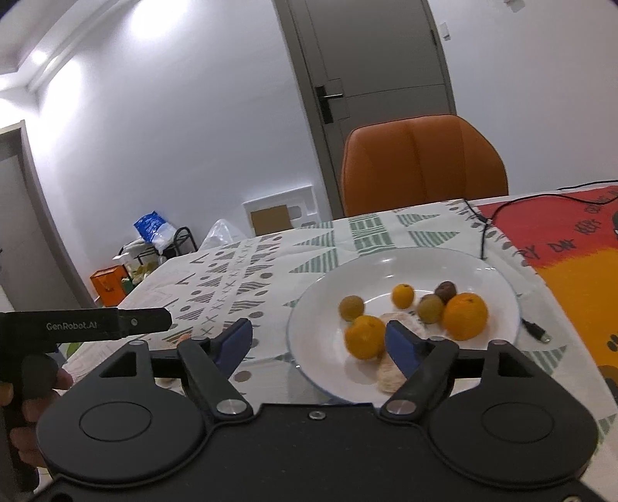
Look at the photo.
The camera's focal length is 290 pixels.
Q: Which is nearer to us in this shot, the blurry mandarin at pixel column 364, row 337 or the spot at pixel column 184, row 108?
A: blurry mandarin at pixel column 364, row 337
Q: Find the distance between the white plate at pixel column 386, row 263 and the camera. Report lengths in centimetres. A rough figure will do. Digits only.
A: 32
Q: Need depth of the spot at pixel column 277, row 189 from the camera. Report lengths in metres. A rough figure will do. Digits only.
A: 1.74
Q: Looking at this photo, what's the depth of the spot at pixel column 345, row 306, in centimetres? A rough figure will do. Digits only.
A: 28
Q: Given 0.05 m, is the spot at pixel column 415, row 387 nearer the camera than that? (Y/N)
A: N.
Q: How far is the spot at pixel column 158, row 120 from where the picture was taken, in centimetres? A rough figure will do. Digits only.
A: 157
